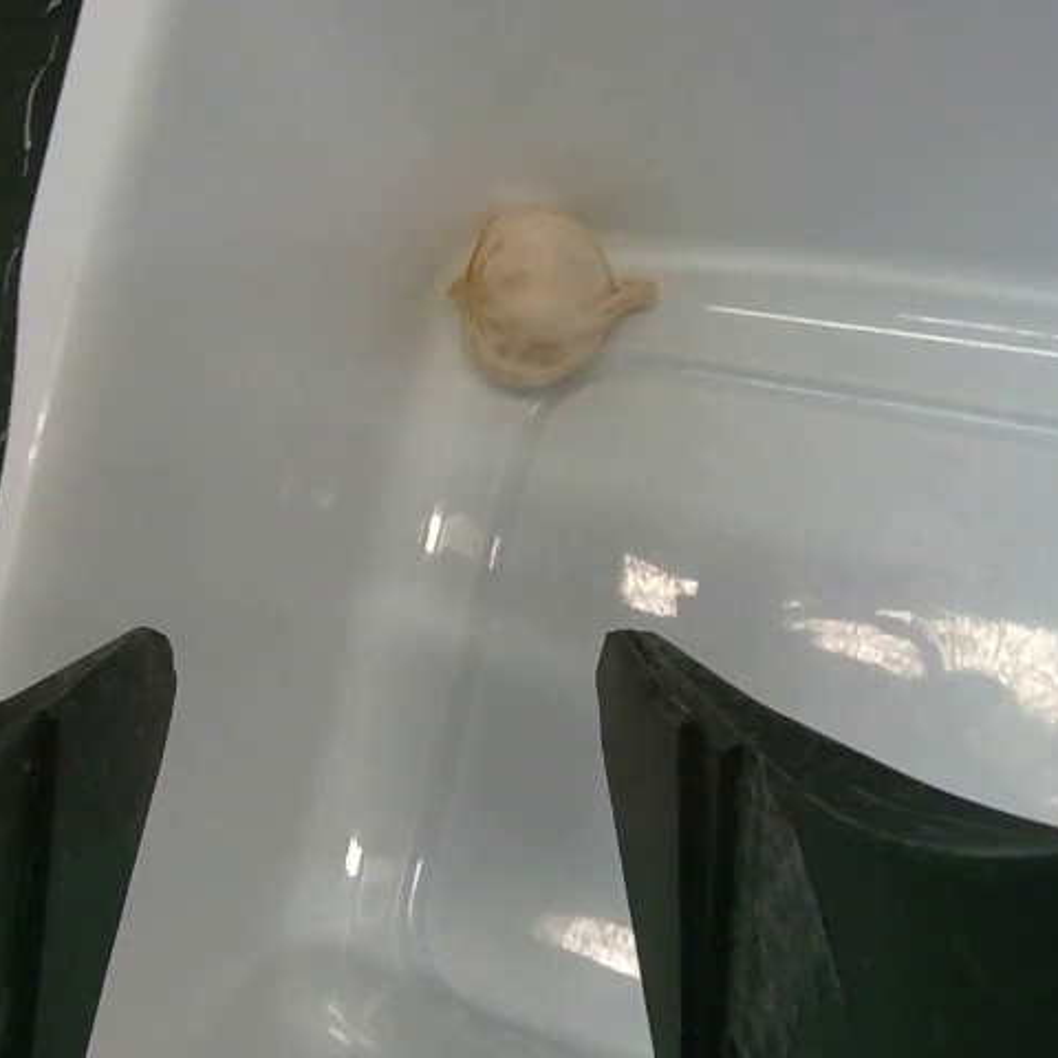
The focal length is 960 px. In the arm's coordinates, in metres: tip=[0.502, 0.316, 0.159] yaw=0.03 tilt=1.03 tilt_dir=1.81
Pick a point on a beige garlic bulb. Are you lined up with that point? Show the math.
Beige garlic bulb: pixel (541, 296)
Going straight down, the gripper lands at: (546, 649)
Offset right in the image ≈ 0.009 m
Offset up in the image ≈ 0.089 m
Image right, in the arm's axes = (cos(yaw), sin(yaw)) = (cos(0.03), sin(0.03)) = (1.000, 0.030)
Image up, in the arm's axes = (-sin(yaw), cos(yaw)) = (-0.030, 1.000)
Move = offset right · image right + offset up · image up = 0.009 · (1.000, 0.030) + 0.089 · (-0.030, 1.000) = (0.006, 0.089) m
Target = tip + move = (0.502, 0.316) + (0.006, 0.089) = (0.508, 0.405) m
Distance to move = √(0.006² + 0.089²) = 0.089 m
Lined up (within 0.02 m)? 0.089 ≥ 0.02, so no
